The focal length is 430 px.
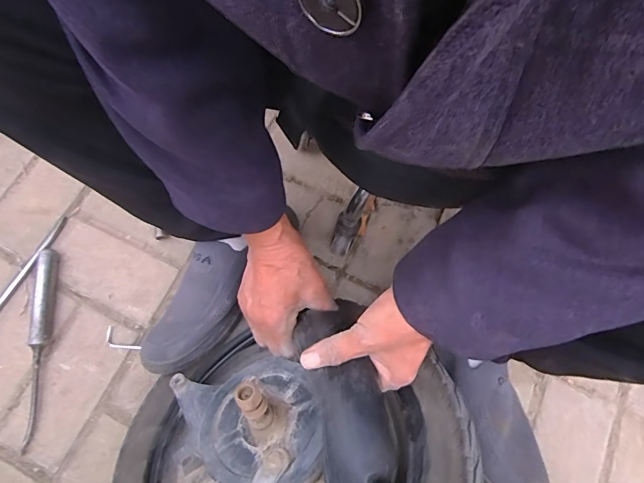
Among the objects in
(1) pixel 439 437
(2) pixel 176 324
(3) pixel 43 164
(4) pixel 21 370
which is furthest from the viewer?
(3) pixel 43 164

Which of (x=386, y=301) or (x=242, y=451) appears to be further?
(x=242, y=451)

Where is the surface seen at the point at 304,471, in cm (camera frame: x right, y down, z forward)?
(-1.5, 19.1, 36.1)

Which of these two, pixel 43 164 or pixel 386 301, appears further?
pixel 43 164

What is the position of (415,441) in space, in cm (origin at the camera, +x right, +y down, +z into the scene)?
(7.9, 17.2, 38.2)

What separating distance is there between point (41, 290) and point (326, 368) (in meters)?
0.430

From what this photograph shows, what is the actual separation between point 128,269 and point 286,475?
38.3 cm

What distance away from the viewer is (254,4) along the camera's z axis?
0.139 m

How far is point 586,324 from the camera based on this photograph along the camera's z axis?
291 mm

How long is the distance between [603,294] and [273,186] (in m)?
0.241

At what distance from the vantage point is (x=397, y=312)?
0.340 metres

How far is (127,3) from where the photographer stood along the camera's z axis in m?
0.218

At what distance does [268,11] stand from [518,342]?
0.274 m

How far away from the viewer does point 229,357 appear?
0.521 meters

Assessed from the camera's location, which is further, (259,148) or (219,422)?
(219,422)

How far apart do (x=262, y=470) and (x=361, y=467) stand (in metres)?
0.097

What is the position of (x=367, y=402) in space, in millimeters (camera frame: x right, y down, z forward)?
(34, 125, 341)

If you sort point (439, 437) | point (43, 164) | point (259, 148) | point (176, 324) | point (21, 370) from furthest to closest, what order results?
point (43, 164) > point (21, 370) > point (176, 324) > point (439, 437) > point (259, 148)

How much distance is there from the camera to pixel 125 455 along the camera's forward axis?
1.434ft

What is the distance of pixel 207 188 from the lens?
336 mm

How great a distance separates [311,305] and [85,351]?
341mm

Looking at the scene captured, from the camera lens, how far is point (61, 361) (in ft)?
1.815

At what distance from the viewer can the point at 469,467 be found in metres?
0.366
